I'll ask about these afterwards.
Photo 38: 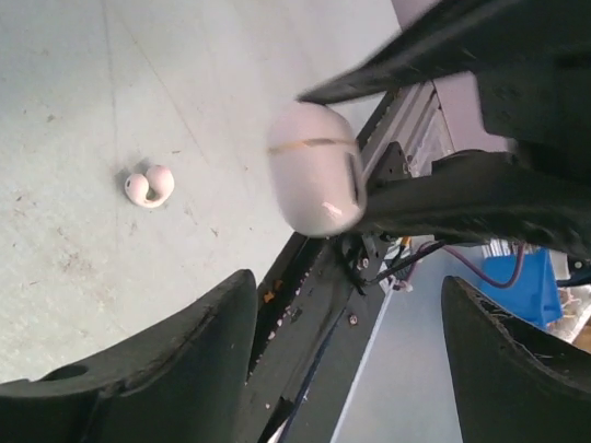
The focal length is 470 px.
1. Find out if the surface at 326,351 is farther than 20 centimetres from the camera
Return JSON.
{"estimate": true}
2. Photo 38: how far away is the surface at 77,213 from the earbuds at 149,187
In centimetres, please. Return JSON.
{"estimate_cm": 4.4}
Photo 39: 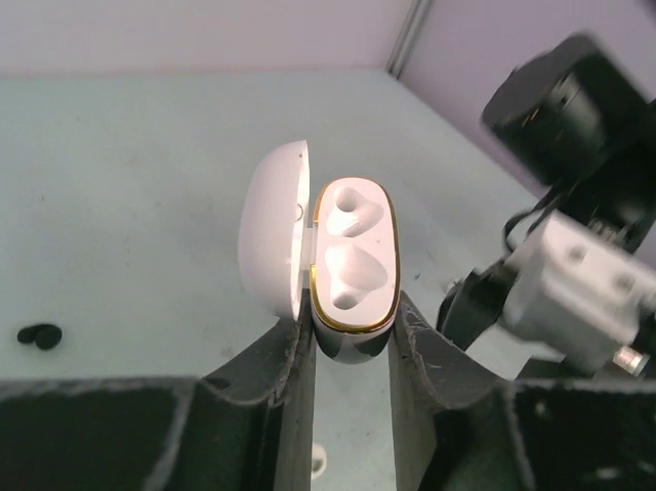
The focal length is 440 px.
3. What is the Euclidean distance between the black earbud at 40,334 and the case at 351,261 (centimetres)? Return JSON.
{"estimate_cm": 31.9}
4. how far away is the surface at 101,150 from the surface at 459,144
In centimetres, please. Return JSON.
{"estimate_cm": 57.4}
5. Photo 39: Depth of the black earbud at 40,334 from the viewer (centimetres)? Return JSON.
{"estimate_cm": 34.1}
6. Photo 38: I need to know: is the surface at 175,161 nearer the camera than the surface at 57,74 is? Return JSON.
{"estimate": false}
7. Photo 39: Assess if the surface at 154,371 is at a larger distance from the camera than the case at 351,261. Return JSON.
{"estimate": true}
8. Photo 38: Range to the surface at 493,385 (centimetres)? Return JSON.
{"estimate_cm": 8.8}
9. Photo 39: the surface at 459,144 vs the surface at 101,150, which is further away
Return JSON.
{"estimate": "surface at 459,144"}
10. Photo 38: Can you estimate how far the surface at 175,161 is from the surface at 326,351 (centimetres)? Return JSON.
{"estimate_cm": 20.8}
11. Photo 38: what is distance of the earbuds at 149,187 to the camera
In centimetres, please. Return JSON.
{"estimate_cm": 28.5}
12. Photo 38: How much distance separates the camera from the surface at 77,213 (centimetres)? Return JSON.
{"estimate_cm": 25.3}
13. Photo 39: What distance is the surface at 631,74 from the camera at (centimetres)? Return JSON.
{"estimate_cm": 62.5}
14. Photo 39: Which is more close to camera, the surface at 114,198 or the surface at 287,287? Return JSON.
{"estimate": "surface at 287,287"}
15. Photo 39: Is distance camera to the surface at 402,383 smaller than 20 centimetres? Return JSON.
{"estimate": true}
